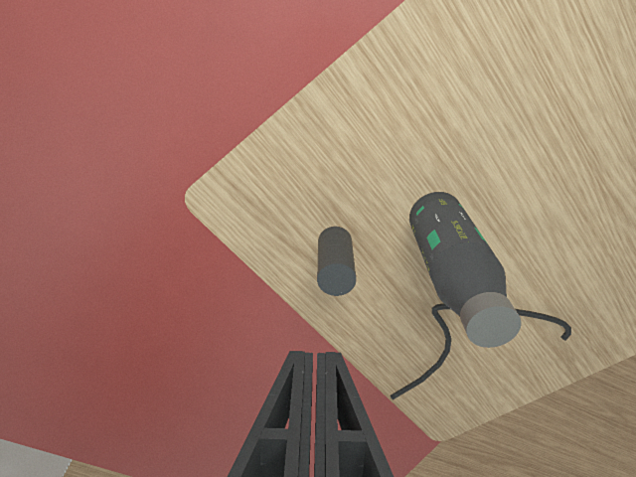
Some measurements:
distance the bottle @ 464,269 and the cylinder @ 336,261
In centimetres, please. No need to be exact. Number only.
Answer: 10
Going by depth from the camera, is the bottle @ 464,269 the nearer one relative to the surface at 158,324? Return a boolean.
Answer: true
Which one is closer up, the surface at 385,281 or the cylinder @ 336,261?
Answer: cylinder @ 336,261
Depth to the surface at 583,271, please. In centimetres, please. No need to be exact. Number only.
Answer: 39
